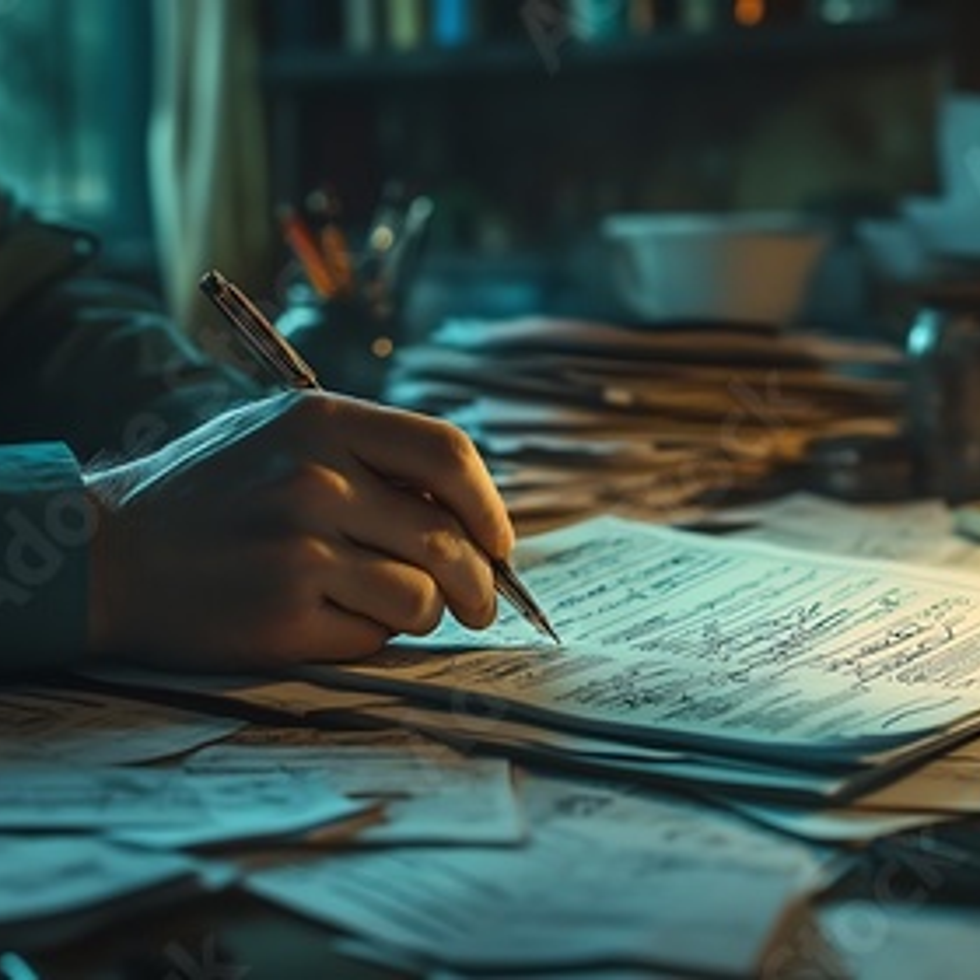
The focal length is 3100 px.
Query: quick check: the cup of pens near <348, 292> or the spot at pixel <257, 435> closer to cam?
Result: the spot at pixel <257, 435>
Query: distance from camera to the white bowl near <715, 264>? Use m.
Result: around 2.114 meters
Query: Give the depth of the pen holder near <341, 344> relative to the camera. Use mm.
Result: around 1775 millimeters
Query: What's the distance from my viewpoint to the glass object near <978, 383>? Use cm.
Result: around 167.8 centimeters
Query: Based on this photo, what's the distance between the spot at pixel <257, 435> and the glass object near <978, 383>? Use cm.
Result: around 54.1 centimeters
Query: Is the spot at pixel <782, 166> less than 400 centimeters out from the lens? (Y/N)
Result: Y
